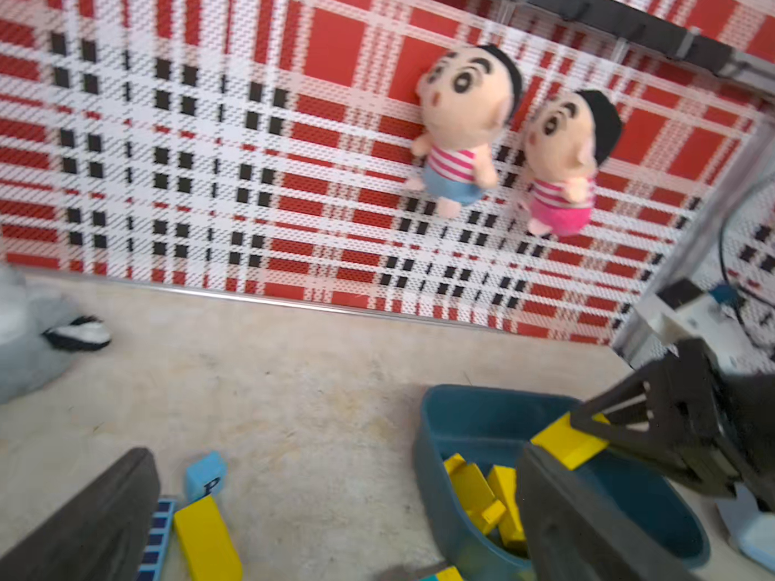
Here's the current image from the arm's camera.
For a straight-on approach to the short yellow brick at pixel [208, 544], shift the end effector 9 centimeters left and 22 centimeters down.
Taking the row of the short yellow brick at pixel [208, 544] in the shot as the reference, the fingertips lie above it.
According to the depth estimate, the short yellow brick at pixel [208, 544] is 28 centimeters from the camera.
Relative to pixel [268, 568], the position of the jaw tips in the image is higher.
